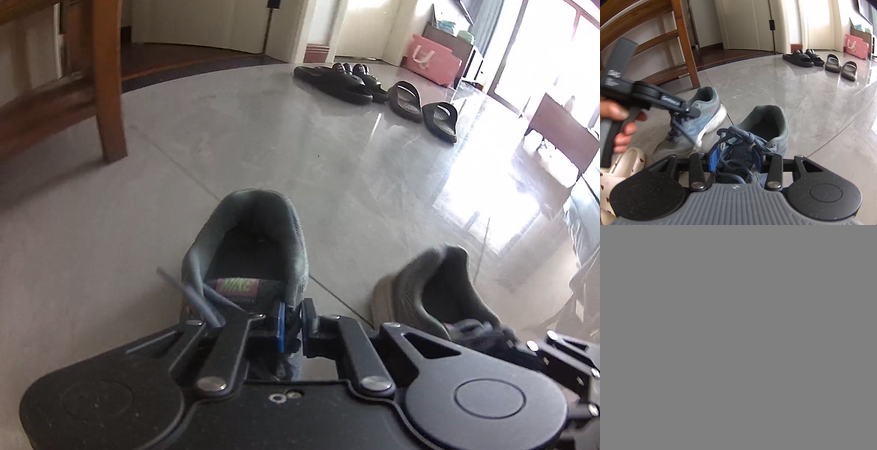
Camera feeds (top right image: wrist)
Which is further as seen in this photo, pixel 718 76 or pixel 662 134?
pixel 718 76

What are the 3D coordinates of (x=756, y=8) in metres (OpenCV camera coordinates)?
(0.178, -0.980, 0.856)

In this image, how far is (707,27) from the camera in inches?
59.65

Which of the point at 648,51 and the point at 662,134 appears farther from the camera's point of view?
the point at 648,51

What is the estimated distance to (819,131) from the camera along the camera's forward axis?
25.7cm

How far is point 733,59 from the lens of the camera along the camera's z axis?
0.917m

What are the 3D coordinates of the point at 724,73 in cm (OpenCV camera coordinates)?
(-6.3, -23.3, 66.1)

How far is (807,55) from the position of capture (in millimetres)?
605

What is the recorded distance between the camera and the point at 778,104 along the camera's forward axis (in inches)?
14.25

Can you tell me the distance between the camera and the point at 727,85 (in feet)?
1.725

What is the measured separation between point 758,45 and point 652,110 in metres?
1.068

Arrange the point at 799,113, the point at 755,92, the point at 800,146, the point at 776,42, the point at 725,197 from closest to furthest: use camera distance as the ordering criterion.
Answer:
the point at 725,197, the point at 800,146, the point at 799,113, the point at 755,92, the point at 776,42

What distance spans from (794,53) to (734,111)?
1.888 ft

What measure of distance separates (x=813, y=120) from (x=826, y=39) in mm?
1478

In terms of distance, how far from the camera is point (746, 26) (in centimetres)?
107.7

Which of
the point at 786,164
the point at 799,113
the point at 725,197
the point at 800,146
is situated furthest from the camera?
the point at 799,113

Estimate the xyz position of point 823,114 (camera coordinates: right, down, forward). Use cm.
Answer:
(23.3, -1.0, 29.9)

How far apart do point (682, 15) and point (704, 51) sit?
1.331m

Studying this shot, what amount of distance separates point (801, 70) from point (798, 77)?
106 millimetres

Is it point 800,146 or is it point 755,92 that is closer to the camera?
point 800,146

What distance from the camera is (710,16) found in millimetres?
1409

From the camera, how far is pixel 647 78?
60.2 centimetres

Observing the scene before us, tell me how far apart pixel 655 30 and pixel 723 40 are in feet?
3.620
